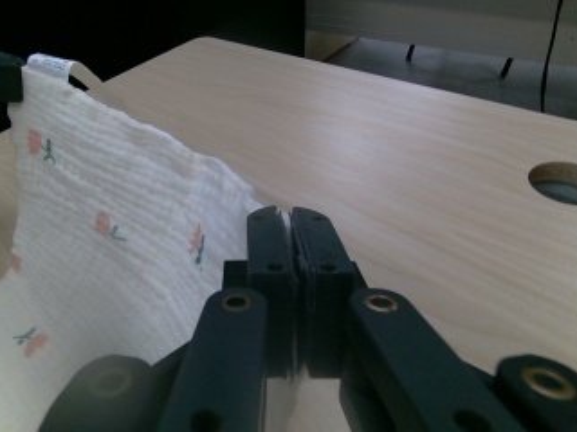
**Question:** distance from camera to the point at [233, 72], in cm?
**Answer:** Roughly 51.1cm from the viewpoint.

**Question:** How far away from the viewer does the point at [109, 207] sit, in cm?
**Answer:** 21.1cm from the camera.

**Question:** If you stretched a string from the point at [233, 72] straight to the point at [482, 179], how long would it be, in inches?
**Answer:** Roughly 13.3in.

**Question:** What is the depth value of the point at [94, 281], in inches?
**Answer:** About 8.7in from the camera.

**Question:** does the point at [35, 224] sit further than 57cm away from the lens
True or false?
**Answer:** False

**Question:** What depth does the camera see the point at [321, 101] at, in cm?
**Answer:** I'd estimate 42.8cm.

